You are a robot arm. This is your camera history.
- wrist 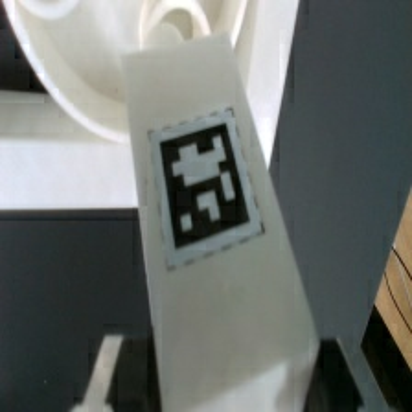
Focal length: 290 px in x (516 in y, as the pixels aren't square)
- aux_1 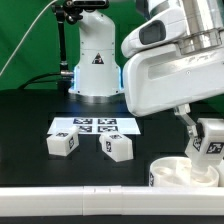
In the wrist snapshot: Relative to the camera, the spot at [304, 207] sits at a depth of 219 mm.
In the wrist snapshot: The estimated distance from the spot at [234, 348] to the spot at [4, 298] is 176 mm.
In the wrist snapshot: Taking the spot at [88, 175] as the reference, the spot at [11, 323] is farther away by 50 mm.
